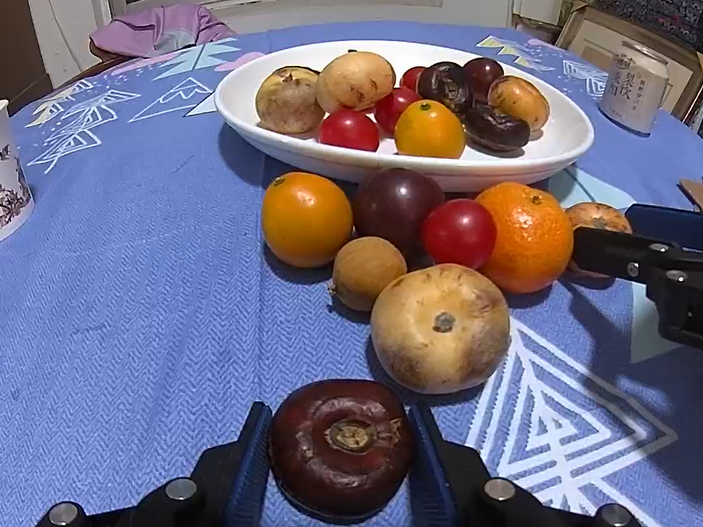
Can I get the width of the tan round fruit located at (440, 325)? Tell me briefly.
The tan round fruit located at (440, 325) measures 4.5 centimeters across.

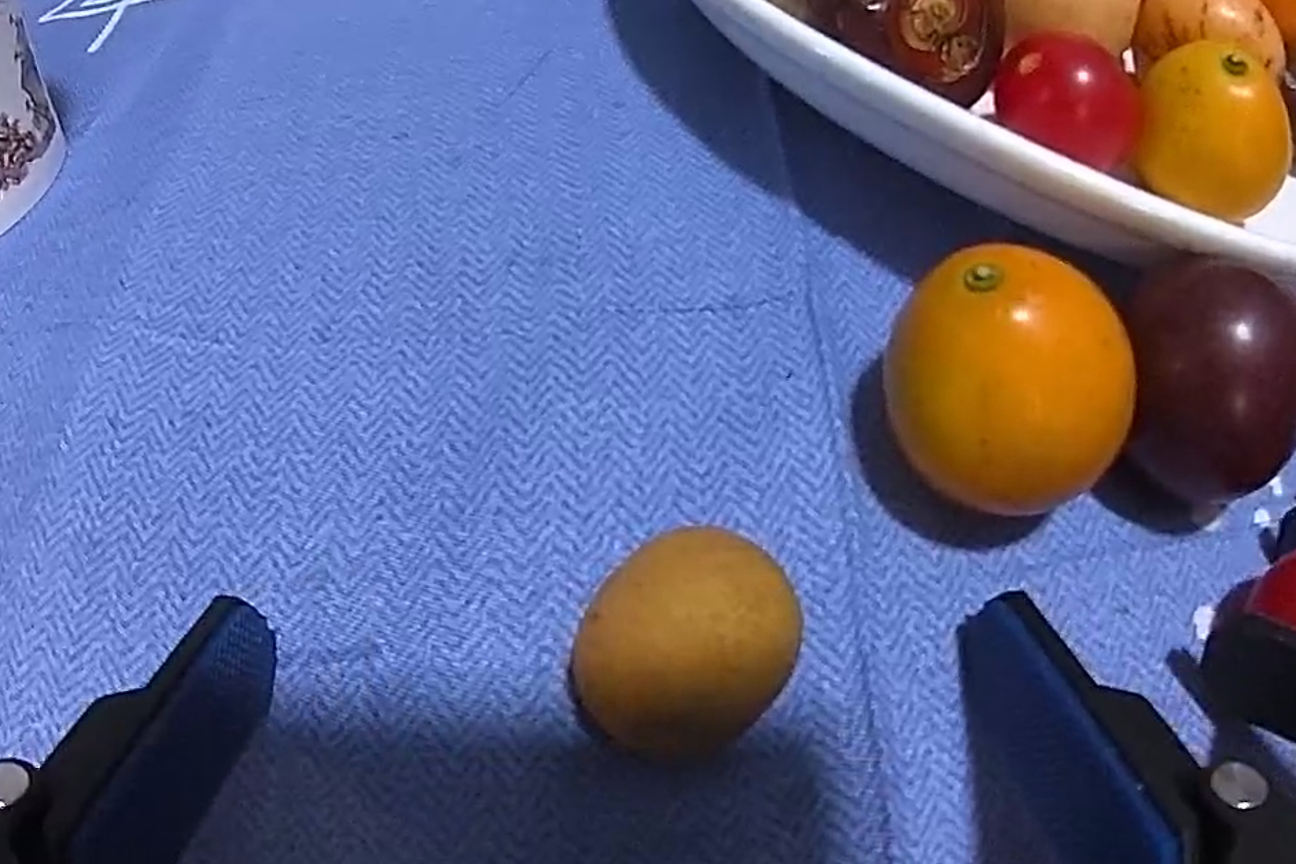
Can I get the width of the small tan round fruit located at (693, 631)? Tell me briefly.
The small tan round fruit located at (693, 631) measures 2.9 centimeters across.

